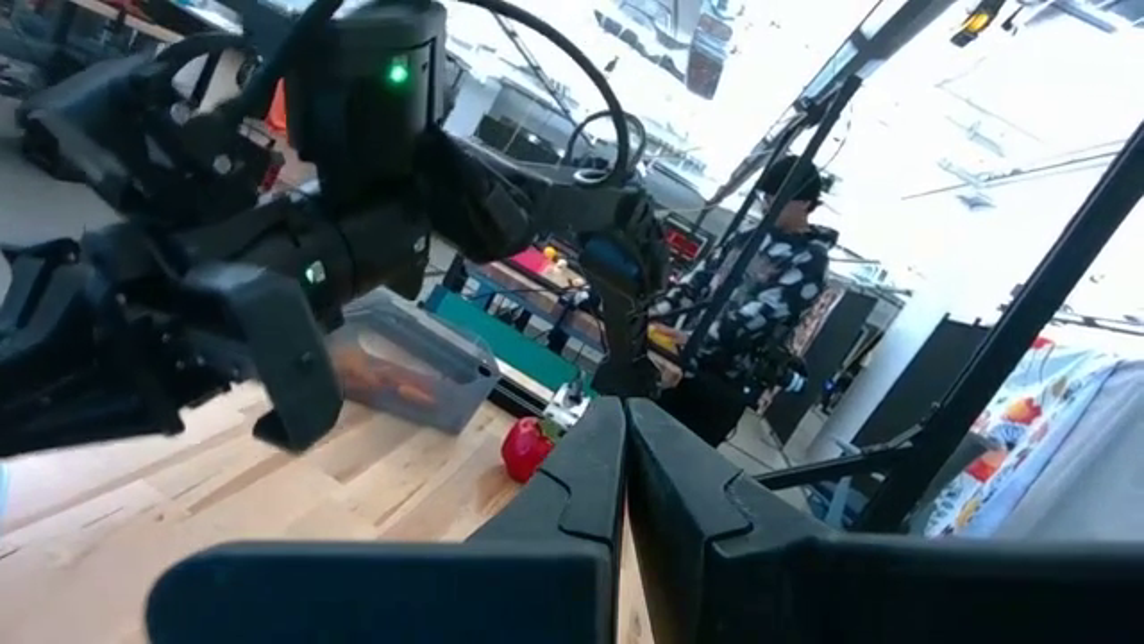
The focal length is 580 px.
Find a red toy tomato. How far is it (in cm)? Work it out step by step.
Location: (529, 440)
Edge pixels: (511, 479), (540, 421)
Span in the image = sqrt((540 - 511)^2 + (479 - 421)^2) = 65 px
Actual span ≈ 6.9 cm
Depth = focal length * actual span / span in the image = 580 * 6.9 / 65 = 61.6 cm
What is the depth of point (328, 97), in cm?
21.9
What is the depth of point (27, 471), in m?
0.336
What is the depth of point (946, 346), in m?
3.555
